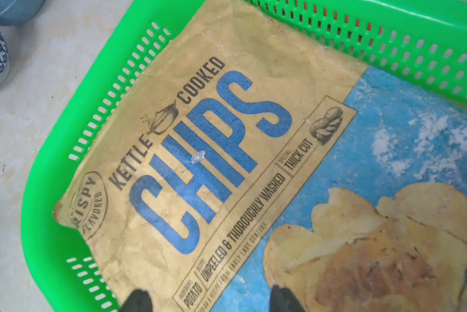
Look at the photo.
fingertip-to-brown kettle chips bag near 271,165 lateral offset: Right by 34 mm.
depth at the brown kettle chips bag near 271,165: 172 mm.
